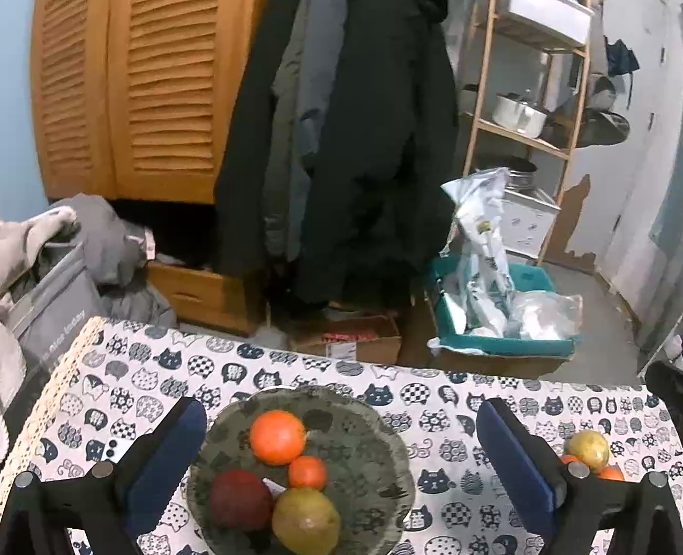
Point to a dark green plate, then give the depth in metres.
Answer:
[380, 484], 0.325 metres

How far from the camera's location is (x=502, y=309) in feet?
2.132

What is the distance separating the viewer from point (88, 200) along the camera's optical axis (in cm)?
63.1

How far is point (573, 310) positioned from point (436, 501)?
0.512 metres

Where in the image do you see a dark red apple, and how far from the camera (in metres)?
[240,500], 0.251 metres

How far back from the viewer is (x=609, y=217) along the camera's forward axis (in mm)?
1440

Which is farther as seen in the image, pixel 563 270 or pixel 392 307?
pixel 563 270

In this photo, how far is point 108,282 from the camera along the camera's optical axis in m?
0.642

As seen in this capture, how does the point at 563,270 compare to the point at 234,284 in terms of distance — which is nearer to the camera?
the point at 234,284

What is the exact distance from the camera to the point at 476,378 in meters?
0.450

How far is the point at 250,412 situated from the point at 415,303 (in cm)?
50.3

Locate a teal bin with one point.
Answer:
(503, 328)

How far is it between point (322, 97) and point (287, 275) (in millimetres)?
382

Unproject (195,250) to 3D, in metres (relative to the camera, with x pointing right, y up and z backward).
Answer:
(-0.433, 0.086, -0.913)

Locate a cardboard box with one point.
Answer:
[358, 336]

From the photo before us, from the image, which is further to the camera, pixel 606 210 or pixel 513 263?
pixel 606 210

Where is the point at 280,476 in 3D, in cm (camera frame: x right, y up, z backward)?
(-7.2, -23.2, -33.0)

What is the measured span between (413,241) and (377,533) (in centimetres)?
53.7

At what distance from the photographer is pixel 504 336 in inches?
25.06

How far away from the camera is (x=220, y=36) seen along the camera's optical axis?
491mm

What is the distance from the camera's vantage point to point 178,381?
0.406 metres

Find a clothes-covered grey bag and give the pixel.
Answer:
(47, 307)

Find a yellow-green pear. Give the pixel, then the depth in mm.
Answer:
(306,522), 239 mm
